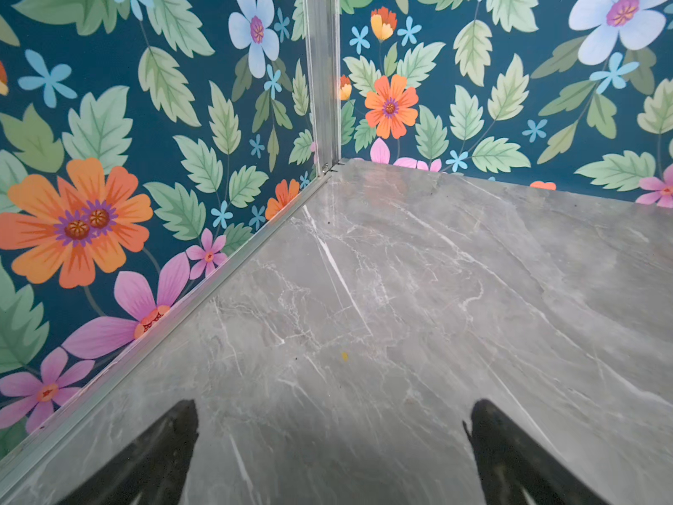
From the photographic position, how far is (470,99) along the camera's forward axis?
404 millimetres

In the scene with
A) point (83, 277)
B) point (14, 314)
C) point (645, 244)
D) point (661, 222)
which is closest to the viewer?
point (14, 314)

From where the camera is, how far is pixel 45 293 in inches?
8.44

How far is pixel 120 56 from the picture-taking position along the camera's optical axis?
22.7 centimetres

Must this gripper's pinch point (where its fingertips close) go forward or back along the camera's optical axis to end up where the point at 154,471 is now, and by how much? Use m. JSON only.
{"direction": "back", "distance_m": 0.024}

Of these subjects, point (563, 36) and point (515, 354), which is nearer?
point (515, 354)

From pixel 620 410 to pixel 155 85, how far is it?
1.371 feet

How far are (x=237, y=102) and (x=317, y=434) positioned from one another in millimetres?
339

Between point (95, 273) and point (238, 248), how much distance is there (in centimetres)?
17.0

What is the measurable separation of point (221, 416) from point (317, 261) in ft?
0.50

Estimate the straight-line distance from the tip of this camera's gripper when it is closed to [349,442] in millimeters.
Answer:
88

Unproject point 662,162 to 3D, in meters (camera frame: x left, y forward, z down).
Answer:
(-0.404, 0.352, -0.105)

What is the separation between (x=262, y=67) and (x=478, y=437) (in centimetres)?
41.5

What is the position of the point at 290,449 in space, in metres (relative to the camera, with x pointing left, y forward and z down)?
(0.027, 0.162, 0.107)

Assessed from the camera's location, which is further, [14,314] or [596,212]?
[596,212]

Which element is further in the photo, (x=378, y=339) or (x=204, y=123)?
(x=204, y=123)

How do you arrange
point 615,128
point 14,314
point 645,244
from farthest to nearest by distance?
1. point 615,128
2. point 645,244
3. point 14,314

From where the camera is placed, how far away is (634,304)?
234 mm

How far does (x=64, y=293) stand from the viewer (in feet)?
0.74

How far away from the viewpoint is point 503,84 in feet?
1.25

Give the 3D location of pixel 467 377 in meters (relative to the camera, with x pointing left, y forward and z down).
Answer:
(-0.090, 0.192, 0.080)

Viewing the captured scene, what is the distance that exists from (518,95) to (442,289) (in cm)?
29.9

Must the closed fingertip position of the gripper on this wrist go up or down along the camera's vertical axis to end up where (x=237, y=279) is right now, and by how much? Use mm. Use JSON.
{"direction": "up", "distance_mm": 27}

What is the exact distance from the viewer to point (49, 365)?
0.23 m

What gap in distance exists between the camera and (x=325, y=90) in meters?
0.47

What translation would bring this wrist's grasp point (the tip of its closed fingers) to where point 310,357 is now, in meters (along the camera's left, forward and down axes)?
(0.018, 0.113, 0.020)

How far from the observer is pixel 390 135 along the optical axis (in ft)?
1.58
